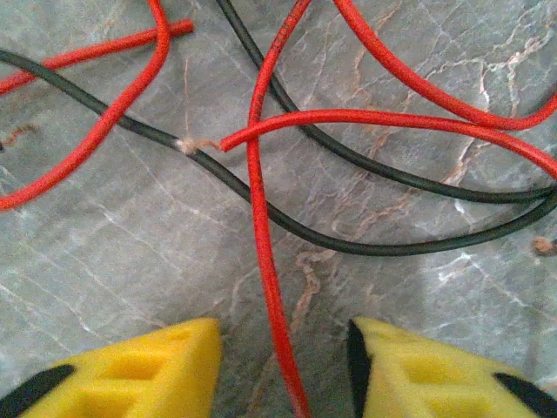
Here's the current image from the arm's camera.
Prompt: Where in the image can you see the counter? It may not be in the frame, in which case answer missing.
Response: (104, 252)

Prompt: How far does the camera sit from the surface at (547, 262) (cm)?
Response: 9.8 cm

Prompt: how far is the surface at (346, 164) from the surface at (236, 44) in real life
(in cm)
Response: 4.7 cm

